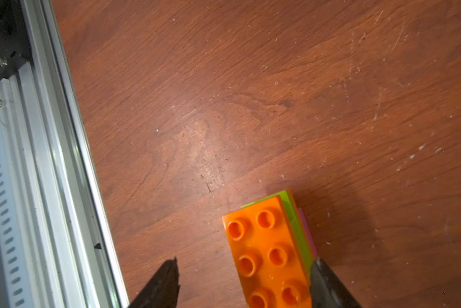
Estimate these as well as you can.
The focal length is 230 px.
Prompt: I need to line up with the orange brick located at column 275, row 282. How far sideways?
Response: About 1.3 cm to the right.

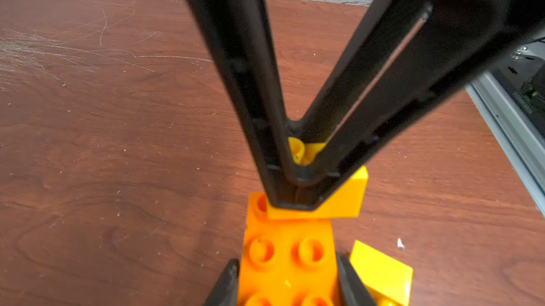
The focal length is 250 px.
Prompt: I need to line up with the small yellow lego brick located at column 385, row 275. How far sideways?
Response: About 4.8 cm to the right.

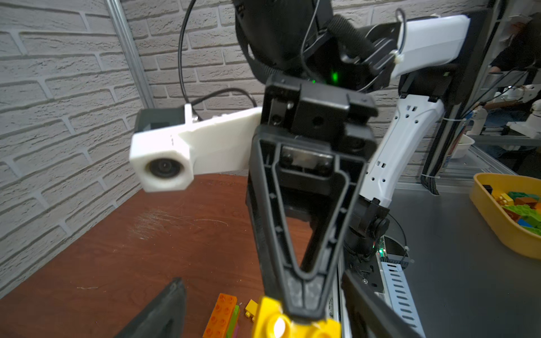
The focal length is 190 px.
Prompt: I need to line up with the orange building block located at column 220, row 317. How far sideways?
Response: About 7.3 cm to the left.

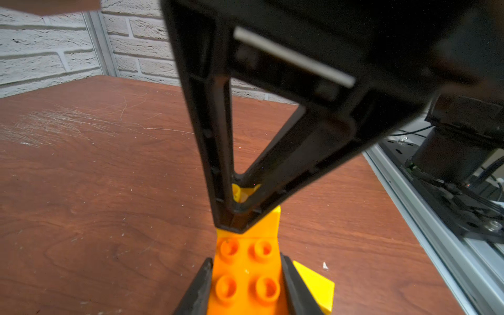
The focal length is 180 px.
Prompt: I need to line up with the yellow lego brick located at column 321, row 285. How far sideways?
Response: About 4.6 cm to the right.

